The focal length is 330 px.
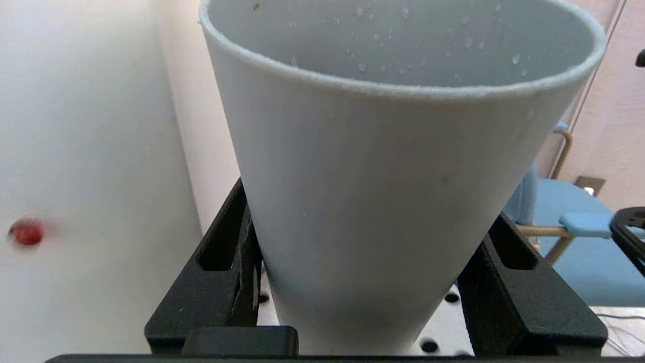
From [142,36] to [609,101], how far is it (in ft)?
4.677

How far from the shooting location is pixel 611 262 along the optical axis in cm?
75.5

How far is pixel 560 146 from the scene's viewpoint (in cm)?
113.9

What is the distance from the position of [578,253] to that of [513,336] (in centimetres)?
90.6

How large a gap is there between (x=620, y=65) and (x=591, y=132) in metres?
0.219

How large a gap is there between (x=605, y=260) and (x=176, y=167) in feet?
3.197

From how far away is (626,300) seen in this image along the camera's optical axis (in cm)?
71.5

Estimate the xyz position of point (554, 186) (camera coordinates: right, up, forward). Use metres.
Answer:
(0.762, -0.004, 1.073)

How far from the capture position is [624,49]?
1.011 meters

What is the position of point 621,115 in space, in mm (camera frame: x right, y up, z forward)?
(1006, 235, 1099)

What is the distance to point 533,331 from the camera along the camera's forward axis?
0.067 metres

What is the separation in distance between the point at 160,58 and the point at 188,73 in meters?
0.016

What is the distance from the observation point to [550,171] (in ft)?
3.854

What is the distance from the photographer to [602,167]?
1185 mm

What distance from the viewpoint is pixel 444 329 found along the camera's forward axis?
0.563ft

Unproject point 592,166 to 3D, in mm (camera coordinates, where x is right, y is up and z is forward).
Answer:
(983, 71, 1185)

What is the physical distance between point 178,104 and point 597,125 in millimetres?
1425

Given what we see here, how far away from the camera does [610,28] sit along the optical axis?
3.251 feet
